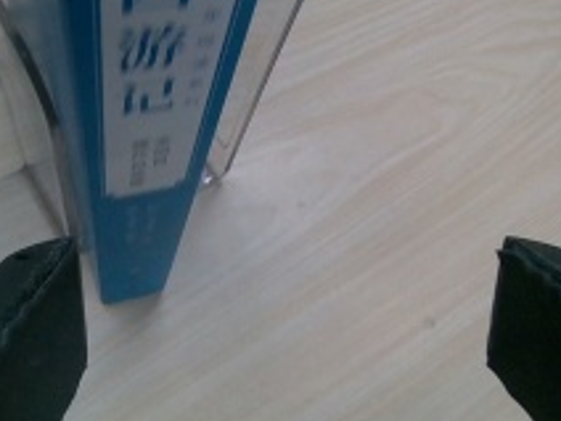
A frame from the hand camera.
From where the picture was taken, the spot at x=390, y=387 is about 10.5 inches away.
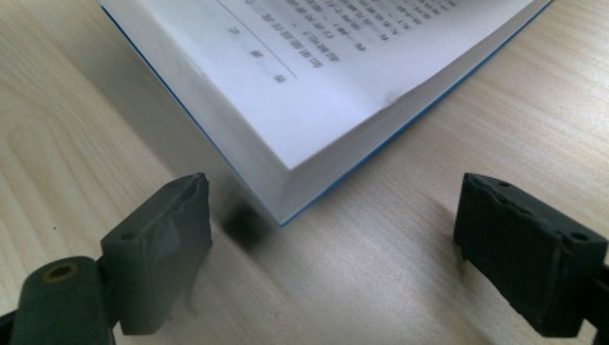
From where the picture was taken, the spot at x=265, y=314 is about 3.6 inches away.
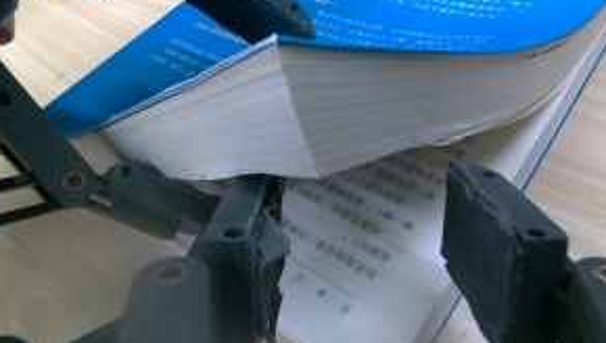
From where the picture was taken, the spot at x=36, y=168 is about 4.3 inches away.
